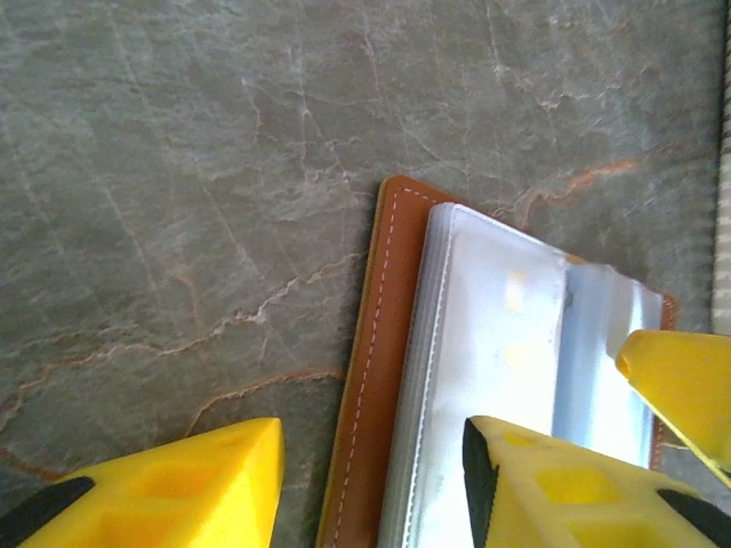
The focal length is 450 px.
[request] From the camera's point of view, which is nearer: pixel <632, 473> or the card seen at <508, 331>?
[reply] Pixel <632, 473>
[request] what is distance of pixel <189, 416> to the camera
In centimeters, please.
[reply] 8.7cm
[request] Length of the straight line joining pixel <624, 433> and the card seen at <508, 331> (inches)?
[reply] 2.6in
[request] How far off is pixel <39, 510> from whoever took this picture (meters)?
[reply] 0.060m
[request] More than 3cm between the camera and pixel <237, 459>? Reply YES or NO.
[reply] YES
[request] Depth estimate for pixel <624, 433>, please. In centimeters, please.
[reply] 14.7cm
